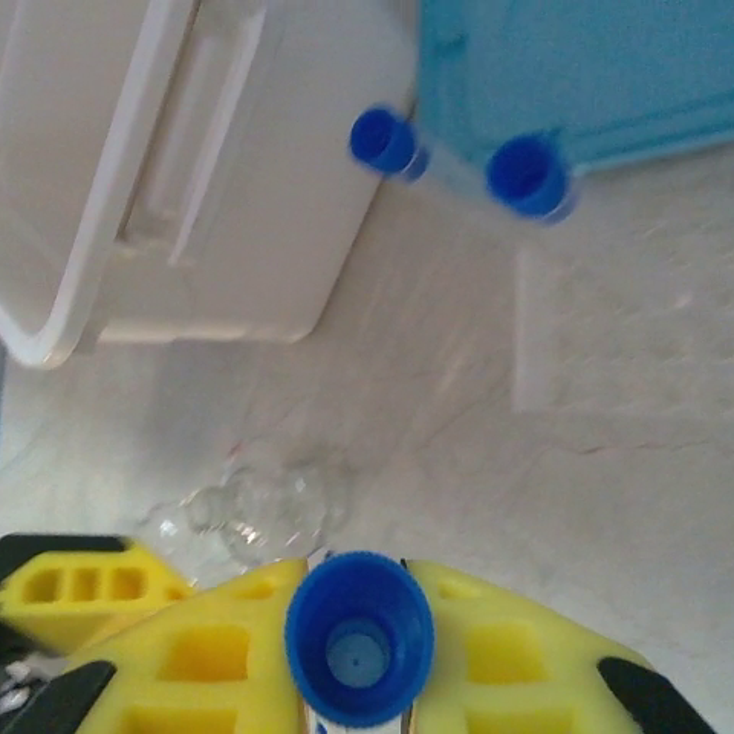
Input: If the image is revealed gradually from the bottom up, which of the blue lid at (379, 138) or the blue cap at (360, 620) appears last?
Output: the blue lid
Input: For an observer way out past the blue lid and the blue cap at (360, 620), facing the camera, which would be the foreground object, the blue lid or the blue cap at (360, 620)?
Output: the blue lid
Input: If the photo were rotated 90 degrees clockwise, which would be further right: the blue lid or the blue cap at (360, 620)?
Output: the blue lid
